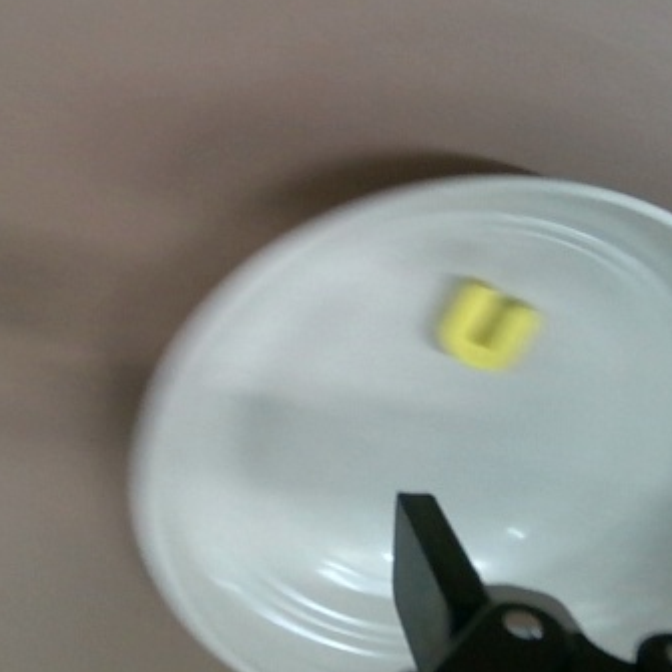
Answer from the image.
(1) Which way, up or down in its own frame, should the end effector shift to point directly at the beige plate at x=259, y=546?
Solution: Move the gripper down.
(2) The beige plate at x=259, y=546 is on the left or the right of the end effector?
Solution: Right, no doubt.
